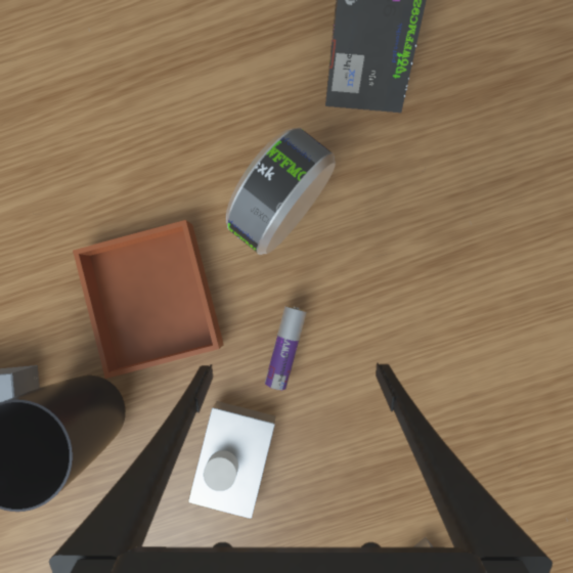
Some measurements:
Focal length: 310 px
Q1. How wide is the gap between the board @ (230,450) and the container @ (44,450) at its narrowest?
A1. 7.0 cm

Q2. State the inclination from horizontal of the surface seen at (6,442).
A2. 88 degrees

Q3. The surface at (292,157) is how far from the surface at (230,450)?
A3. 22.2 cm

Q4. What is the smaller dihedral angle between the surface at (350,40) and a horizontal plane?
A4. 29 degrees

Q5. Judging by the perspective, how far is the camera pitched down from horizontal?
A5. 89 degrees

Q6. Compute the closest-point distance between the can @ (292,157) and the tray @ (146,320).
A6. 3.9 cm

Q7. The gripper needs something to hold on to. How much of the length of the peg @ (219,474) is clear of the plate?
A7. 1.1 cm

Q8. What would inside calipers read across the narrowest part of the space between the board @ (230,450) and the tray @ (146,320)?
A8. 4.4 cm

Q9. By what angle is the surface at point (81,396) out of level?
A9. 87 degrees

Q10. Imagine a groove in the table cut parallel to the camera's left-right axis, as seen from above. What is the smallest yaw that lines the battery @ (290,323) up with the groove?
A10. 75 degrees

